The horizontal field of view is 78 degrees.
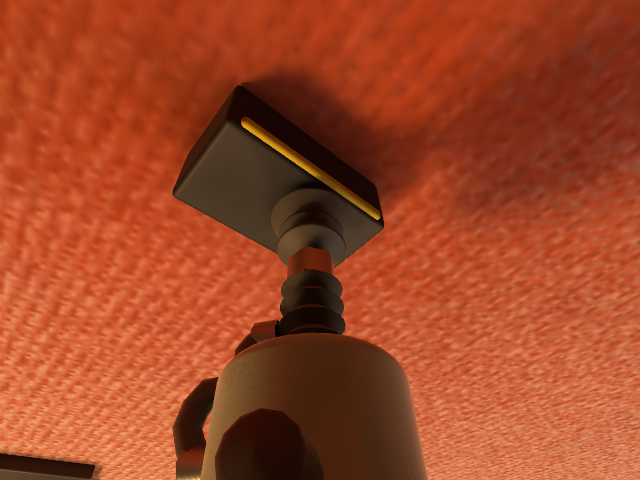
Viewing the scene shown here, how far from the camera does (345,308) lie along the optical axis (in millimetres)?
203

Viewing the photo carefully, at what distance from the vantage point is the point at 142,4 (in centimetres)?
10.9

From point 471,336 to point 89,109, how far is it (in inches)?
8.21

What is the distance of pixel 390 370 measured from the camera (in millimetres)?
72

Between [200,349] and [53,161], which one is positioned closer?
[53,161]

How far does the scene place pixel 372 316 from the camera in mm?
208

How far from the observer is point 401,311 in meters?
0.20

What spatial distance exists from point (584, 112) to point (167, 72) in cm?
13.6

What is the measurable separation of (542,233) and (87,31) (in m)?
0.18

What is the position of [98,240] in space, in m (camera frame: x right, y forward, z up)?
(-0.093, 0.167, 0.000)

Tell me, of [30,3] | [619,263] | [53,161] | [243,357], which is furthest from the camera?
[619,263]

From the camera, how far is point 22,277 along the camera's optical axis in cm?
18.2

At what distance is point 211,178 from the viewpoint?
11.8cm

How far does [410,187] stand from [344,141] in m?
0.03

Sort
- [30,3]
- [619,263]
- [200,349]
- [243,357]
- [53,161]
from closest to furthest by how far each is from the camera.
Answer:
[243,357] < [30,3] < [53,161] < [619,263] < [200,349]

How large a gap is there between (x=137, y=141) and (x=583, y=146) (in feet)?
0.51

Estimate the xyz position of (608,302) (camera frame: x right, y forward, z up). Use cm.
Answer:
(14.8, 20.4, -3.2)

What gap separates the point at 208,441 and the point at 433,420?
27.1cm

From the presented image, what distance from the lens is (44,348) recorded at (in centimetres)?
22.1

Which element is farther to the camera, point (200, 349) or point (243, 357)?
point (200, 349)

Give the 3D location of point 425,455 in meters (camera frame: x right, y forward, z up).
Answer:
(0.092, 0.347, -0.188)

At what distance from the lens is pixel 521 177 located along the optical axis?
0.15 meters

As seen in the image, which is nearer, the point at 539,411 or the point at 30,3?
the point at 30,3
